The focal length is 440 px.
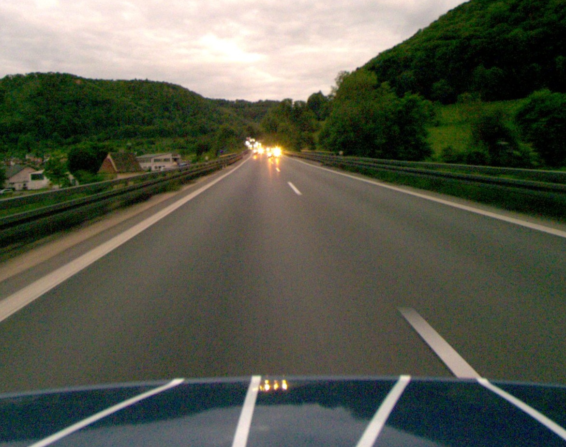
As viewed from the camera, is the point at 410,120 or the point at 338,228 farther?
the point at 410,120

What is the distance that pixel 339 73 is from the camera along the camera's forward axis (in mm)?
71131

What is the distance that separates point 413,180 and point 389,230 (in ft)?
25.8

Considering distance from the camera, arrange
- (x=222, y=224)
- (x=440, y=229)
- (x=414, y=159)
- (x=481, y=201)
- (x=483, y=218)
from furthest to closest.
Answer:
(x=414, y=159)
(x=481, y=201)
(x=483, y=218)
(x=222, y=224)
(x=440, y=229)

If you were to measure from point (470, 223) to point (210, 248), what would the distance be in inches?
234

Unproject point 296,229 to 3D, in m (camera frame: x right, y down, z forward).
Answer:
(0.28, 0.10, 10.20)

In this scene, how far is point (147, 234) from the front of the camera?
370 inches

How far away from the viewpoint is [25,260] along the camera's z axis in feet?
24.0

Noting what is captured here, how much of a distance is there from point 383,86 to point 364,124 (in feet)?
19.8

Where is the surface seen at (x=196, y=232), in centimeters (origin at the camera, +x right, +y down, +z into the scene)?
(-186, 17, 941)

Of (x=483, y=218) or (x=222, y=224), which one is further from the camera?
(x=483, y=218)

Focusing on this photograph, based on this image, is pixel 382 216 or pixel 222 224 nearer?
pixel 222 224

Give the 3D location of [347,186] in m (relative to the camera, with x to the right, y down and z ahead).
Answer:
(2.97, -1.80, 20.95)

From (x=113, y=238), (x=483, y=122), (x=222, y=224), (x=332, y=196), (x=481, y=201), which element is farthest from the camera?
(x=483, y=122)

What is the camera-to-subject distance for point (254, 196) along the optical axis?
53.6 ft

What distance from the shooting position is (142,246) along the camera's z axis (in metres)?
8.19

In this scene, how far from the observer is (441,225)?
10222mm

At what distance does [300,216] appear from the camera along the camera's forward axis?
39.6ft

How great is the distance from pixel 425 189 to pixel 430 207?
4.00 meters

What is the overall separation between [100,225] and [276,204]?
5.89m

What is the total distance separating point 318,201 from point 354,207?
2.05m

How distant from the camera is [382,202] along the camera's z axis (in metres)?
14.5

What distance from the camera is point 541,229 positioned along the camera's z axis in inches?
372
